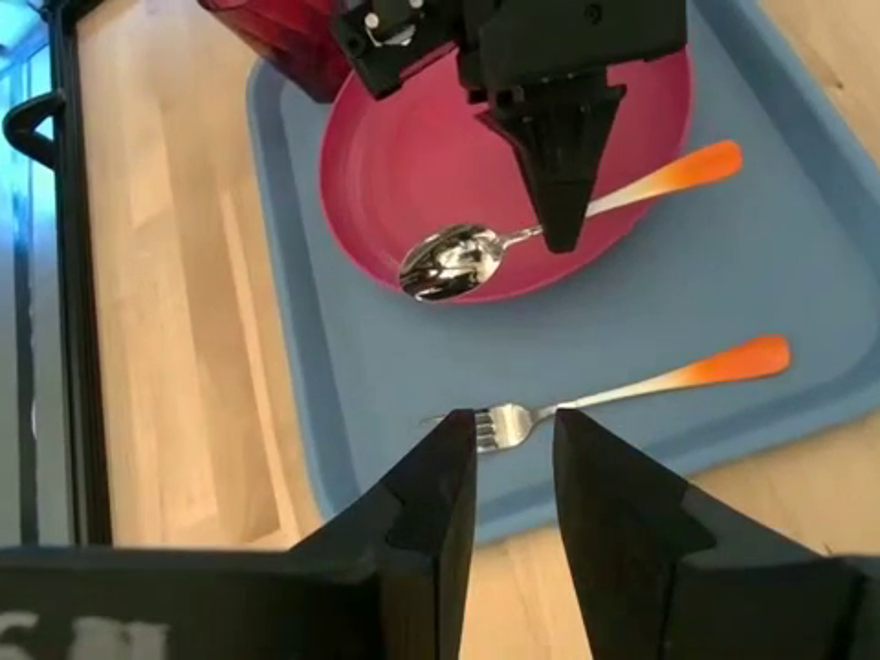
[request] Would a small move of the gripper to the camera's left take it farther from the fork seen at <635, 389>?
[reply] Yes
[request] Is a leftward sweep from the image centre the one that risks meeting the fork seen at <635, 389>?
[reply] No
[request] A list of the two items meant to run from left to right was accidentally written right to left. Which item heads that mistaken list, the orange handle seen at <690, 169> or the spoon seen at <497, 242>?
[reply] The orange handle
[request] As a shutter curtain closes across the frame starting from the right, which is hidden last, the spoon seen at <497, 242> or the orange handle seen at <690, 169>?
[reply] The spoon
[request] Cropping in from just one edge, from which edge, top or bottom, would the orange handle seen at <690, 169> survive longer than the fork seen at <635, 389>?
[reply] Bottom
